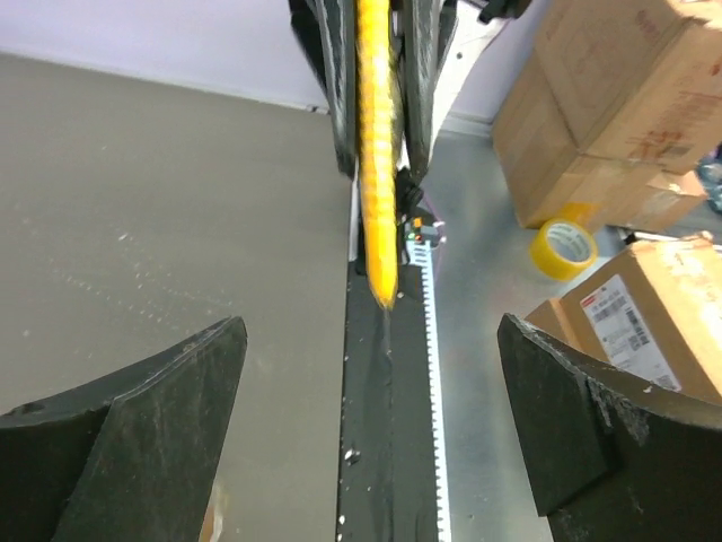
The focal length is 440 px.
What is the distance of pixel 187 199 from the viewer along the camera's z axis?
2.152ft

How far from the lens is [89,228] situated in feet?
1.956

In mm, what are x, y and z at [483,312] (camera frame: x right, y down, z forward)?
(174, 61, 659)

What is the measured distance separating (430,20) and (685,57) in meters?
0.524

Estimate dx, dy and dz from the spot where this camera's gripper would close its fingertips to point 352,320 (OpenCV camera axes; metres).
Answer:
(-0.021, 0.048, 0.460)

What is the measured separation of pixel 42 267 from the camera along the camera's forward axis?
1.820ft

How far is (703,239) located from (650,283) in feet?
0.348

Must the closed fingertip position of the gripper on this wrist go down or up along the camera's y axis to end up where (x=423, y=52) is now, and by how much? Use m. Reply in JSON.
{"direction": "up", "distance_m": 0.077}

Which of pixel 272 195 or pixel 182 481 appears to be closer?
pixel 182 481

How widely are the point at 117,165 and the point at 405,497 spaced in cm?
61.4

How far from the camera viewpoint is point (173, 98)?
2.488 feet

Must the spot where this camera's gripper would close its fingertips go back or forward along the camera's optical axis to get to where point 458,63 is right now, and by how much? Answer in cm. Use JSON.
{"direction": "forward", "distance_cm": 32.1}

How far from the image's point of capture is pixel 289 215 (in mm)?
681

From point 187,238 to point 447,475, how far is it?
0.465 m

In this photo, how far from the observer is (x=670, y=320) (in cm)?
42.1

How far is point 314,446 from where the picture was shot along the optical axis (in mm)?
515

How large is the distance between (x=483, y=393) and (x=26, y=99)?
0.824 metres

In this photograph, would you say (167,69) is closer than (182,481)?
No

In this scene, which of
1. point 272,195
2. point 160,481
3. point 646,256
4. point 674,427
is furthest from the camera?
point 272,195

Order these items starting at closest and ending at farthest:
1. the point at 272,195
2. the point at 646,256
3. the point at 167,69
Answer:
the point at 646,256
the point at 272,195
the point at 167,69

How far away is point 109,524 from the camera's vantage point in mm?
77

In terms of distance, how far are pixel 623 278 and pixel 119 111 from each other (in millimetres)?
775

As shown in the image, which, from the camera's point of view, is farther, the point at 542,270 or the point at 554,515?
the point at 542,270

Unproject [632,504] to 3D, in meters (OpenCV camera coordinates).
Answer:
(0.044, 0.038, 0.072)

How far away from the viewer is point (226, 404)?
13.2 centimetres

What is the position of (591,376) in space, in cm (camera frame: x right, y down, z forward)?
(4.7, 2.2, 9.1)

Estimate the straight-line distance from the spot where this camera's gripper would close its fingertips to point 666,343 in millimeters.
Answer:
410
